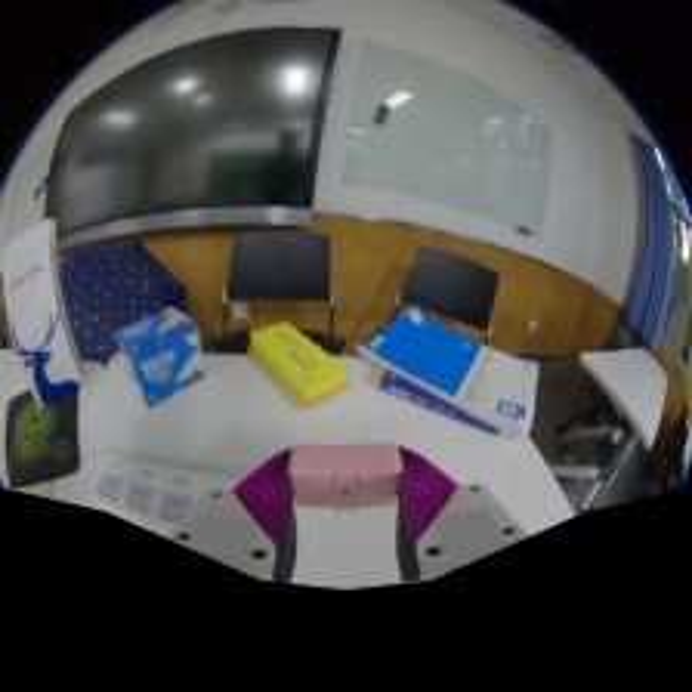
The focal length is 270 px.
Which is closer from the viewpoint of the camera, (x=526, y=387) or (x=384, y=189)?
(x=526, y=387)

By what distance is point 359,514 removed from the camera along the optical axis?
0.772 ft

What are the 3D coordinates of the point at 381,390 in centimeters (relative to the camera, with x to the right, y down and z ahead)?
(5.4, 7.0, 40.8)

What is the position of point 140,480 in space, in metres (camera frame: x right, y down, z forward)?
(-0.206, 0.136, 0.180)

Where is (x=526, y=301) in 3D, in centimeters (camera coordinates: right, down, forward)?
(146.3, -35.3, 181.6)

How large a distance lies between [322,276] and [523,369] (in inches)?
34.46

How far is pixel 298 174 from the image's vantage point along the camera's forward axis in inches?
39.39

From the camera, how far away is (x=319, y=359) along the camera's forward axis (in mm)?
385

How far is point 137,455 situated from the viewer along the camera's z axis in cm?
22.9

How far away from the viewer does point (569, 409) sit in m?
1.66

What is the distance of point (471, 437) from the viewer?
0.34 m

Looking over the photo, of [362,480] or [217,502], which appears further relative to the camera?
[362,480]

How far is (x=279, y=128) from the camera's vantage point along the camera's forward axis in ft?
2.79

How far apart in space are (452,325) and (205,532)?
1881 millimetres

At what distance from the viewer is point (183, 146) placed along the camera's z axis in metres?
0.77

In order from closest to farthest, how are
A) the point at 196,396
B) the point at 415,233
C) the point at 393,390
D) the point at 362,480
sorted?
the point at 362,480 < the point at 196,396 < the point at 393,390 < the point at 415,233

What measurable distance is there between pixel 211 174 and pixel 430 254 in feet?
3.56

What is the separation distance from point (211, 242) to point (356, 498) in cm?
137.6

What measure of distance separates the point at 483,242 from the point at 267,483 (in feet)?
5.82

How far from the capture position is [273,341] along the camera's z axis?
16.05 inches

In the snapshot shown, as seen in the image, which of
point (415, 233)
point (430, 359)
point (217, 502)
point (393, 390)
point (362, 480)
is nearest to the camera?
point (217, 502)

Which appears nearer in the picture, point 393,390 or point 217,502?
point 217,502

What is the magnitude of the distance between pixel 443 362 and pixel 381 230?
42.71 inches
